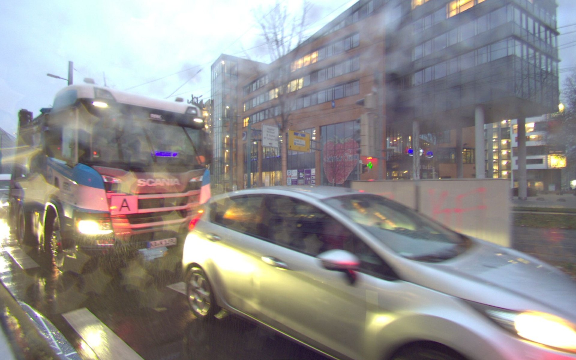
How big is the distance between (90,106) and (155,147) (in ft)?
5.91

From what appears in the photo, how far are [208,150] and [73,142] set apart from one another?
232cm

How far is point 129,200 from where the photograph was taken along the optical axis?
475 centimetres

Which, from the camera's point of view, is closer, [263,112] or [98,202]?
[98,202]

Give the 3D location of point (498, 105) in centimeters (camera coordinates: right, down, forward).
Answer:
(2263, -752, 3153)

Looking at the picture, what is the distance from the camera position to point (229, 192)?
3.33m

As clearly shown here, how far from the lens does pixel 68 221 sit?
4763 mm

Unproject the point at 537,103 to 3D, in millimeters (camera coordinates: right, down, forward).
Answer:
(26372, -7674, 31109)

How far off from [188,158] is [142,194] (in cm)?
109

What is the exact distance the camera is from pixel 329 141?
142ft

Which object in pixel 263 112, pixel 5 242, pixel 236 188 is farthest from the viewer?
pixel 5 242

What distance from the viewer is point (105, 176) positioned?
458cm

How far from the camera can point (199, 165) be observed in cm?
559

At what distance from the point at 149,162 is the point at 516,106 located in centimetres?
3928

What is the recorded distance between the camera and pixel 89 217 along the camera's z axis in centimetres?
436

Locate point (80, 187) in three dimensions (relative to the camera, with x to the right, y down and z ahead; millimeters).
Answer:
(-2971, 124, 4390)

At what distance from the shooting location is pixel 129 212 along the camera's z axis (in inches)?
186

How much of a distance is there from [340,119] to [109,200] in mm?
39651

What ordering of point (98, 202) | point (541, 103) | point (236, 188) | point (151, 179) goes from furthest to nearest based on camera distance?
point (541, 103) > point (151, 179) > point (98, 202) > point (236, 188)

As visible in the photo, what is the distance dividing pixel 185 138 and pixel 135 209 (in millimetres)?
1588

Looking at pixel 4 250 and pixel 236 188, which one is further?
pixel 4 250

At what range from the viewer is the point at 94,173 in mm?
4459
